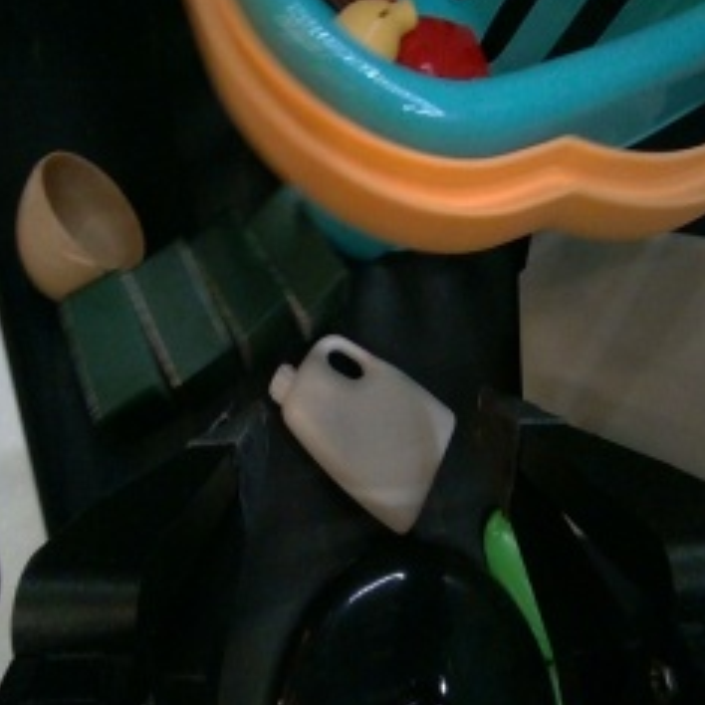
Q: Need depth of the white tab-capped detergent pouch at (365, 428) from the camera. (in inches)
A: 7.1 in
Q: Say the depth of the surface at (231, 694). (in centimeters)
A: 16.7 cm
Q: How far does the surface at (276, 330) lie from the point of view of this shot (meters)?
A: 0.173 m
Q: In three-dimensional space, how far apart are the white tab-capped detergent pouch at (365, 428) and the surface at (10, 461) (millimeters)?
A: 117 mm
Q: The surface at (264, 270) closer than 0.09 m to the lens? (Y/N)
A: N
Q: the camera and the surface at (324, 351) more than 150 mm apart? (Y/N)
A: Y
